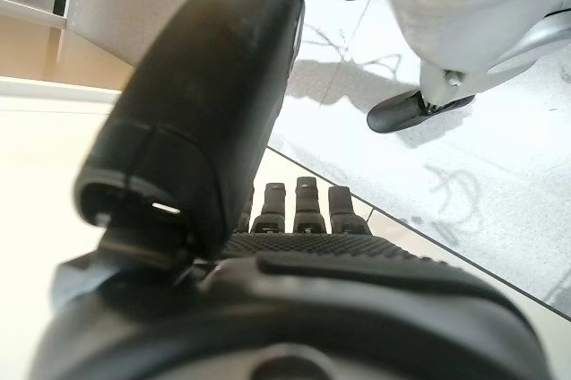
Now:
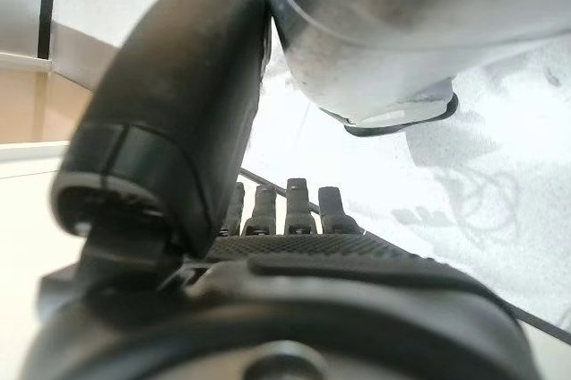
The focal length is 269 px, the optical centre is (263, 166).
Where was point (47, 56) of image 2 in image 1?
[62, 13]
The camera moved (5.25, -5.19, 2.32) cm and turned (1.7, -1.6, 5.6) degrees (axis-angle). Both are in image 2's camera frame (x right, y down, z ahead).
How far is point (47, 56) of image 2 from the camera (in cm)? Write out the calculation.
Match in image 1: (62, 13)
Lens distortion: small
Without the rotation = (62, 13) rotated by (-1.7, 1.6, -5.6) degrees = (63, 45)
Disparity in x = 63 - 47 = 16 px
Pixels from centre = 63 - 263 = -200 px
Depth = (focal length * move right - pixels from centre * move ahead) / disparity = (269 * 5.25 - (-200) * 2.32) / 16 = (1412.25 - (-464)) / 16 = 1876.25 / 16 = 117.3 cm
